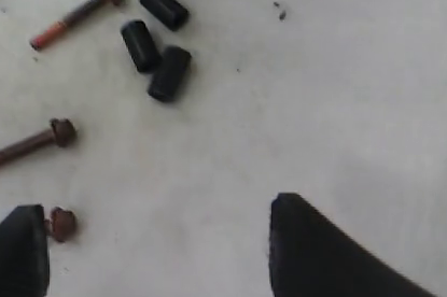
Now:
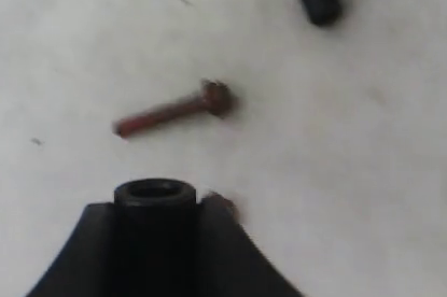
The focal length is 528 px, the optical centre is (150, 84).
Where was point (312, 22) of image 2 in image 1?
[138, 70]
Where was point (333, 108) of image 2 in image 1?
[156, 134]
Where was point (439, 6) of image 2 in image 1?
[227, 56]
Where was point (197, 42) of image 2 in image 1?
[46, 90]
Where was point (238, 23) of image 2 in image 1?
[81, 73]
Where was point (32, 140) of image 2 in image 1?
out of view
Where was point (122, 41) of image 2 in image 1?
out of view
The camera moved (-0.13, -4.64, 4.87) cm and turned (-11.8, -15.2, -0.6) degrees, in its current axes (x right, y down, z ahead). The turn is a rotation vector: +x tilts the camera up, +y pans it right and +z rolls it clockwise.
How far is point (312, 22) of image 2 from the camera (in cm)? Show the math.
Match in image 1: (138, 70)
Lens distortion: small
Corrected for the turn = (138, 70) rotated by (11.8, 15.2, 0.6) degrees = (284, -43)
Disparity in y = -43 - 22 = -65 px
Pixels from centre = -43 - 84 = -127 px
Depth = (focal length × move down - pixels from centre × move ahead) / disparity = (528 × (-4.64) - (-127) × 4.87) / (-65) = (-2449.92 - (-618.49)) / (-65) = -1831.43 / (-65) = 28.2 cm
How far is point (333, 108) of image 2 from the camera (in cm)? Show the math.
Match in image 1: (156, 134)
Lens distortion: small
Corrected for the turn = (156, 134) rotated by (11.8, 15.2, 0.6) degrees = (301, 25)
Disparity in y = 25 - 108 = -83 px
Pixels from centre = 25 - 84 = -59 px
Depth = (focal length × move down - pixels from centre × move ahead) / disparity = (528 × (-4.64) - (-59) × 4.87) / (-83) = (-2449.92 - (-287.33)) / (-83) = -2162.59 / (-83) = 26.1 cm
